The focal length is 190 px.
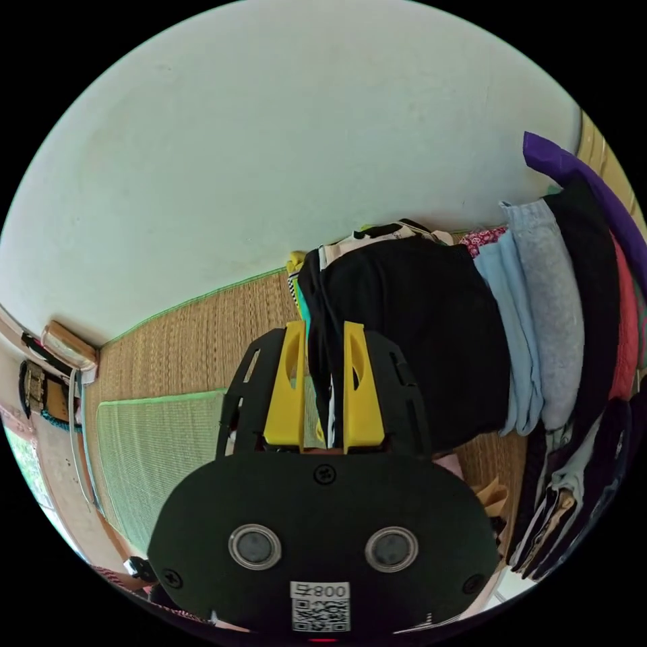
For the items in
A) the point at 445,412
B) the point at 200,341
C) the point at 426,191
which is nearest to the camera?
the point at 445,412

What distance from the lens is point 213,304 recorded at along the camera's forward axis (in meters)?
0.557

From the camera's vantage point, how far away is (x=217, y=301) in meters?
0.559

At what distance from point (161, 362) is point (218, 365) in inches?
11.05

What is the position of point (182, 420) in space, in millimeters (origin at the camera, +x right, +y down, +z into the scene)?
(-446, 281, 442)

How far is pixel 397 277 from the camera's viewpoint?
31.9 cm

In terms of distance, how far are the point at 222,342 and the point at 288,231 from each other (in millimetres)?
366

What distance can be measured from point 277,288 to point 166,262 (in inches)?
14.23

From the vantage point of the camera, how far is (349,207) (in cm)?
41.7

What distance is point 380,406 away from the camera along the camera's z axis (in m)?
0.070

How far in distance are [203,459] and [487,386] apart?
0.716m

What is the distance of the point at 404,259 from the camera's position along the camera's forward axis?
0.330 meters

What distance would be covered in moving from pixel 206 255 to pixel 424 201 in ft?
2.080

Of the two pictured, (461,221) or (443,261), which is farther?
(461,221)

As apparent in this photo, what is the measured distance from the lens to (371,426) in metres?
0.063

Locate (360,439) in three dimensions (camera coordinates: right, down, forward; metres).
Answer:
(0.012, 0.039, 0.060)

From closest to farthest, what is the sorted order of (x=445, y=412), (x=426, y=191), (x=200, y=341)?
1. (x=445, y=412)
2. (x=426, y=191)
3. (x=200, y=341)

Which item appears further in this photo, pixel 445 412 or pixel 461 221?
pixel 461 221

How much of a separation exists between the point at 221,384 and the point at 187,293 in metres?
0.359

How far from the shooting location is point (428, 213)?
450 mm

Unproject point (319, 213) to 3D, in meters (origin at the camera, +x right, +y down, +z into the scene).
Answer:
(-0.018, -0.293, 0.421)

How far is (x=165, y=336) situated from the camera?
54.7 cm

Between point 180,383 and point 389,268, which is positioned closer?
point 389,268
